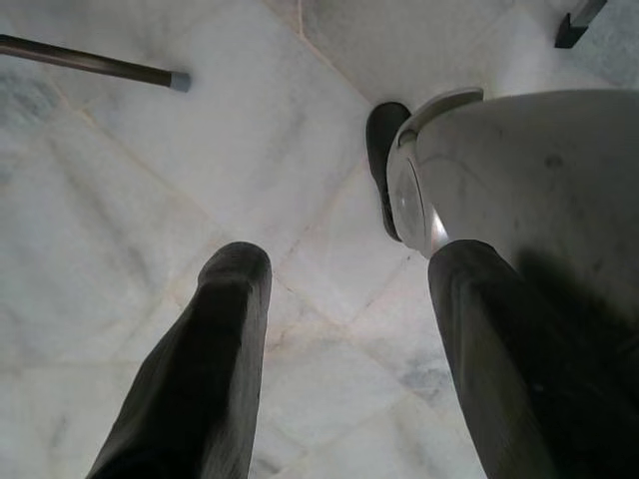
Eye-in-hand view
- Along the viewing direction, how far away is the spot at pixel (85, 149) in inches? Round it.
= 24
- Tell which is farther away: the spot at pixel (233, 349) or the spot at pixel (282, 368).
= spot at pixel (282, 368)
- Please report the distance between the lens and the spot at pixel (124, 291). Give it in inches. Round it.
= 27
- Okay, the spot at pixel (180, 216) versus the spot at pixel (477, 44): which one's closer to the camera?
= spot at pixel (477, 44)
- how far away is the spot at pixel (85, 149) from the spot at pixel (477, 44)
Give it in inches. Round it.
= 23
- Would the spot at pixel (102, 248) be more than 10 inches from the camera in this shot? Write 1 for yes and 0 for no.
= 1
